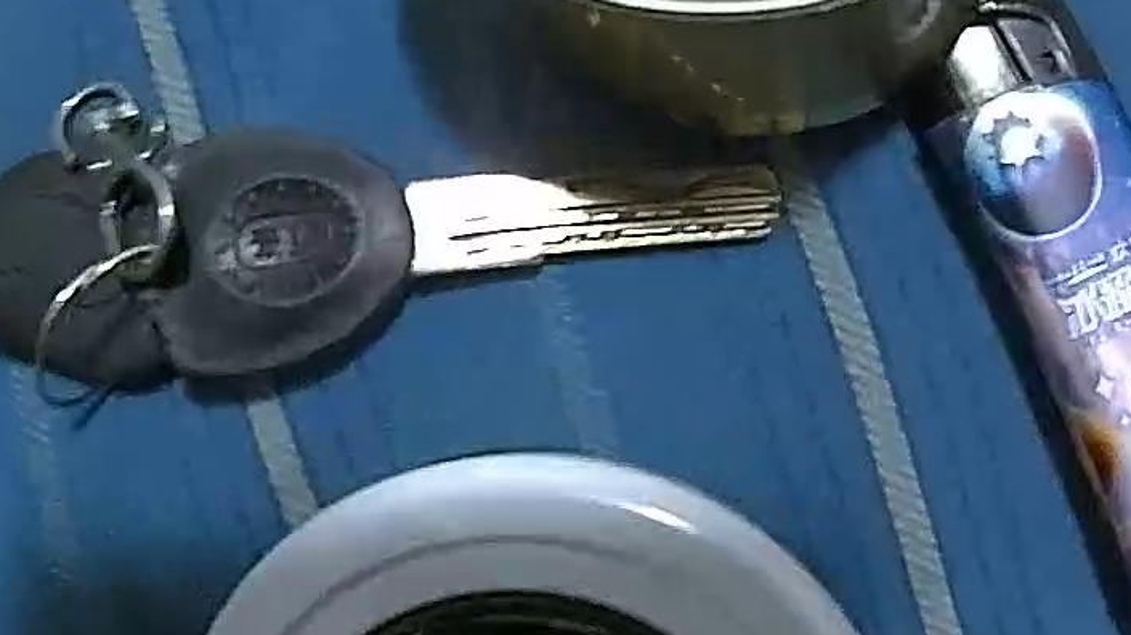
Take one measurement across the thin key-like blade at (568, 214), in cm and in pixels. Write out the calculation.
Real size ≈ 4.1 cm
Edges: (415, 230), (780, 192)
Size in pixels = √((780 - 415)² + (230 - 192)²) = 367 px
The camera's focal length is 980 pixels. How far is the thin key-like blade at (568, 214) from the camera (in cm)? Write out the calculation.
Distance from the camera = focal length × real size / size in pixels = 980 × 4.1 / 367 = 10.9 cm
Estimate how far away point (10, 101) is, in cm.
10.7
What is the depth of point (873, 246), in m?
0.104
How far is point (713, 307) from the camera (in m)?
0.105
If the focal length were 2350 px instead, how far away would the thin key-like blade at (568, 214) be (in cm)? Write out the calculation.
Distance from the camera = focal length × real size / size in pixels = 2350 × 4.1 / 367 = 26.3 cm
